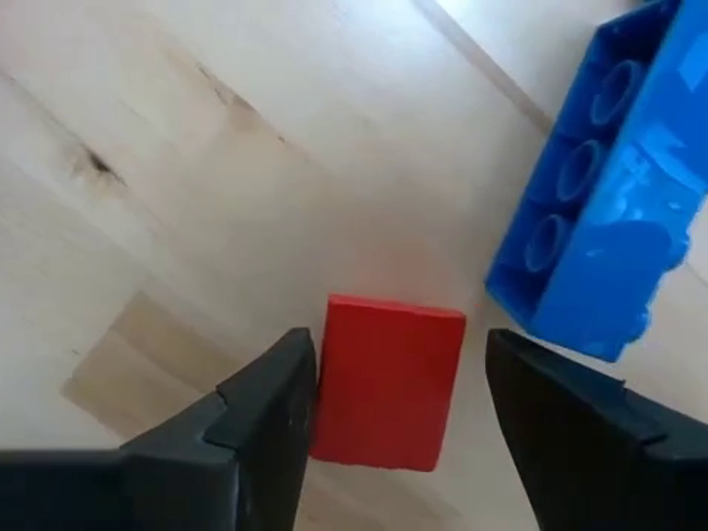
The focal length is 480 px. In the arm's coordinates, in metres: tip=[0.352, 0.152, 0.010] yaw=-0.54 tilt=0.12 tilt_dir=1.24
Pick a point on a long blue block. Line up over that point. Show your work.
Long blue block: pixel (636, 176)
Spot straight below the gripper: (409, 348)
Offset right in the image ≈ 0.038 m
Offset up in the image ≈ 0.039 m
Image right, in the arm's axes = (cos(yaw), sin(yaw)) = (cos(-0.54), sin(-0.54)) = (0.858, -0.514)
Image up, in the arm's axes = (-sin(yaw), cos(yaw)) = (0.514, 0.858)
Move = offset right × image right + offset up × image up = 0.038 × (0.858, -0.514) + 0.039 × (0.514, 0.858) = (0.053, 0.014) m
Goal = tip + move = (0.352, 0.152) + (0.053, 0.014) = (0.405, 0.166) m
Length of the move = √(0.053² + 0.014²) = 0.055 m
Lined up to begin with (within 0.02 m)? 0.055 ≥ 0.02, so no
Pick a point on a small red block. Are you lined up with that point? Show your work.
Small red block: pixel (387, 379)
Spot straight below the gripper: (409, 348)
Offset right in the image ≈ -0.004 m
Offset up in the image ≈ -0.006 m
Image right, in the arm's axes = (cos(yaw), sin(yaw)) = (cos(-0.54), sin(-0.54)) = (0.858, -0.514)
Image up, in the arm's axes = (-sin(yaw), cos(yaw)) = (0.514, 0.858)
Move = offset right × image right + offset up × image up = -0.004 × (0.858, -0.514) + (-0.006) × (0.514, 0.858) = (-0.007, -0.003) m
Goal = tip + move = (0.352, 0.152) + (-0.007, -0.003) = (0.345, 0.149) m
Length of the move = √((-0.007)² + (-0.003)²) = 0.008 m
Lined up (within 0.02 m)? 0.008 < 0.02, so yes
